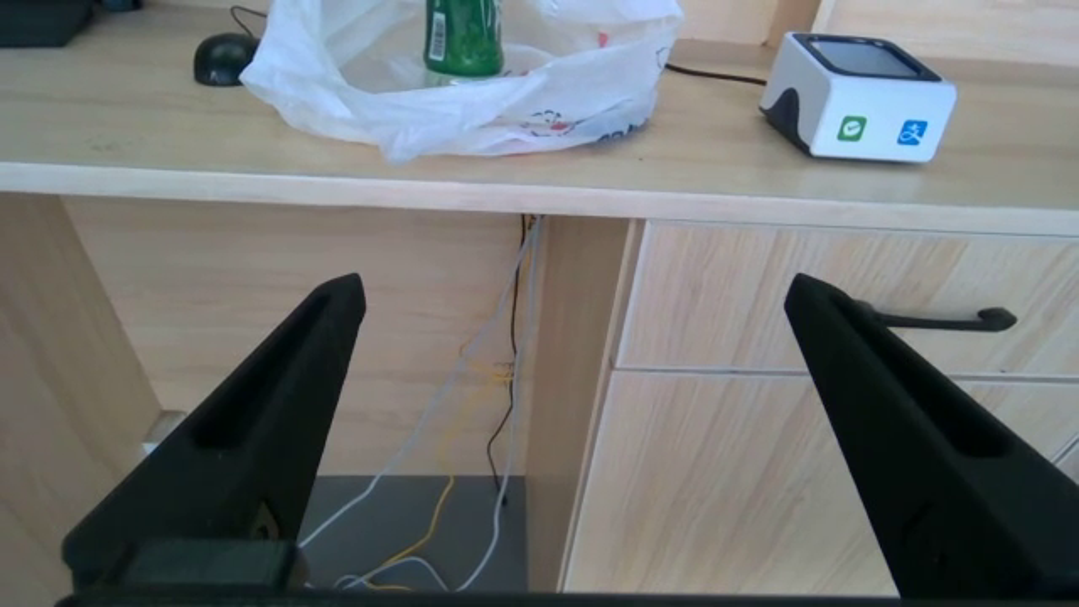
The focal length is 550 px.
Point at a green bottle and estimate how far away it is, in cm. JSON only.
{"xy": [462, 51], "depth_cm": 42.8}
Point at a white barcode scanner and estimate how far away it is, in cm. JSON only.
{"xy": [855, 102], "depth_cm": 35.0}
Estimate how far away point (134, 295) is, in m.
0.909
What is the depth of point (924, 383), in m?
0.093
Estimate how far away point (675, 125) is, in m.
0.406
